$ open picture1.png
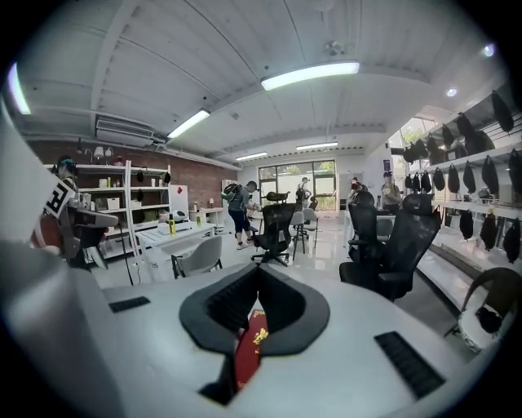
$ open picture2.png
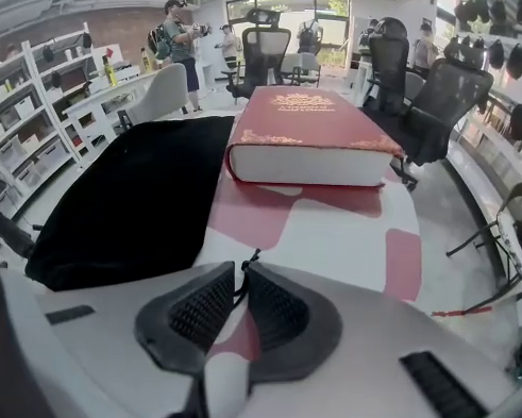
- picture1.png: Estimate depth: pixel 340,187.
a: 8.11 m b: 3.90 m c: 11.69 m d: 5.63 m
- b
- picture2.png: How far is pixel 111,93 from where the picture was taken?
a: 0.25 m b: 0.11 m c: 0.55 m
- c
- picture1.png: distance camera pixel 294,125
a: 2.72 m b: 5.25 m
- a
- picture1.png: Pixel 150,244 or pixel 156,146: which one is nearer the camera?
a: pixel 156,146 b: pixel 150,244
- b
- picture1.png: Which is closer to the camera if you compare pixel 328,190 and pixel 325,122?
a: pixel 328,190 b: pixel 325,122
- b
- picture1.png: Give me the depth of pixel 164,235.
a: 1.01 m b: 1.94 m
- a
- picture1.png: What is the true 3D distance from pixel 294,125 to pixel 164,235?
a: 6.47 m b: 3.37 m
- b
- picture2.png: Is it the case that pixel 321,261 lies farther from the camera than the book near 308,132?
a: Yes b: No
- b
